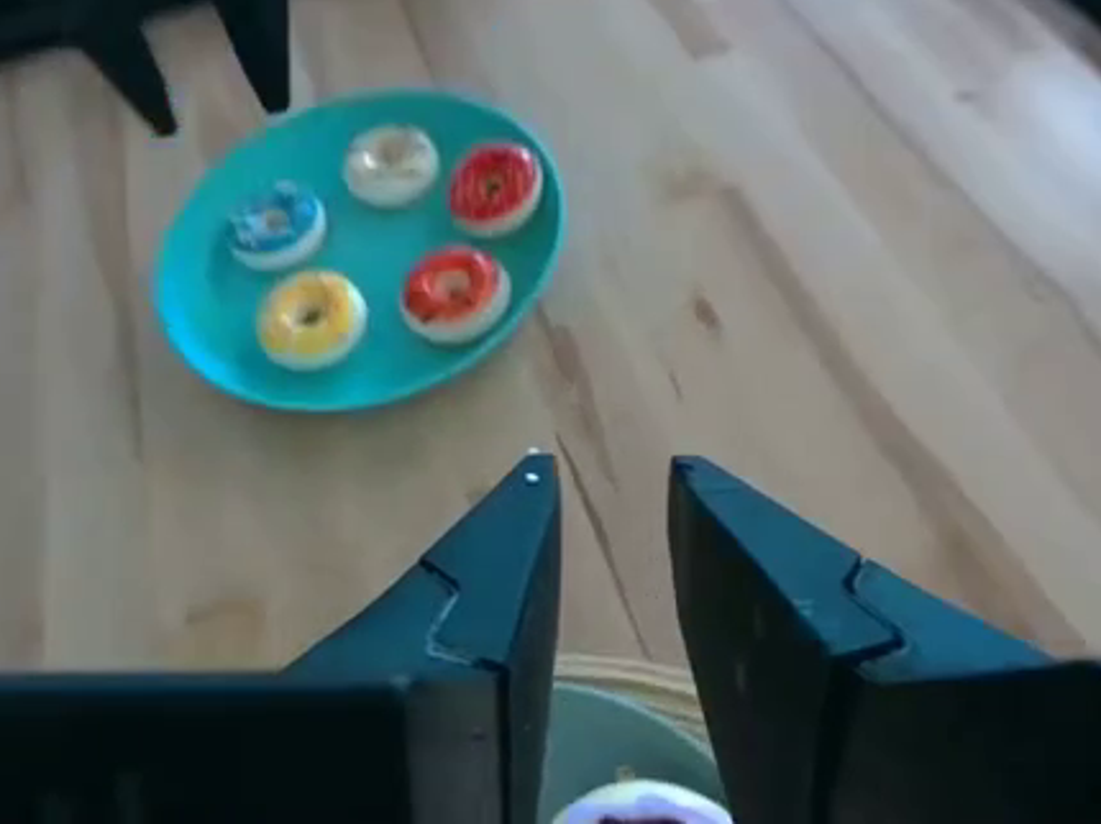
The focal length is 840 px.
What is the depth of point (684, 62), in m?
0.48
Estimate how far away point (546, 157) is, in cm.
41.0
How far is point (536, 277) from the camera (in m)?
0.37
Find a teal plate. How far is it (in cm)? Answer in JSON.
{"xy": [208, 287], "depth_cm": 40.9}
